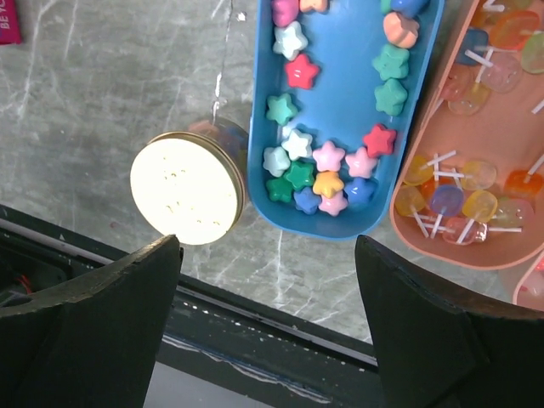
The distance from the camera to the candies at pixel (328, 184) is 25.3 centimeters.
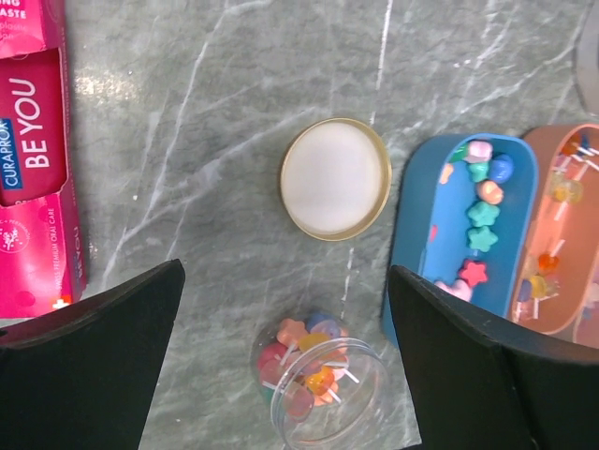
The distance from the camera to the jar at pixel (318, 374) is 26.8 centimeters.
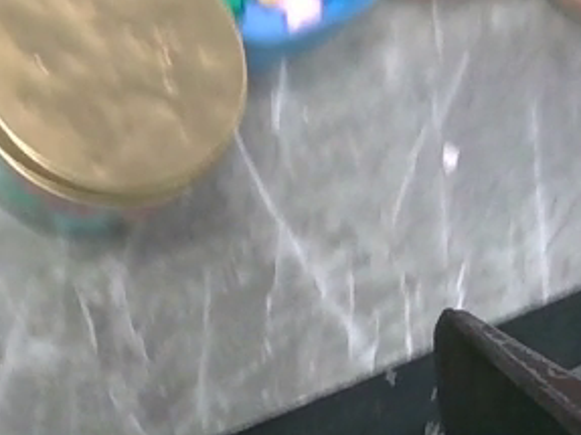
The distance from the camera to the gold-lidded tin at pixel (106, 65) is 22.9 centimeters.
